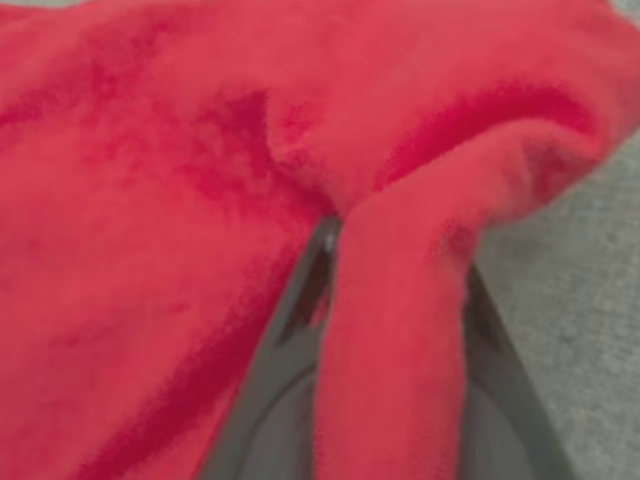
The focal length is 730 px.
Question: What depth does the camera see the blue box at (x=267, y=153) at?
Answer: I don't see any blue box in this image.

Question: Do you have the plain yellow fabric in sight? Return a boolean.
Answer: false

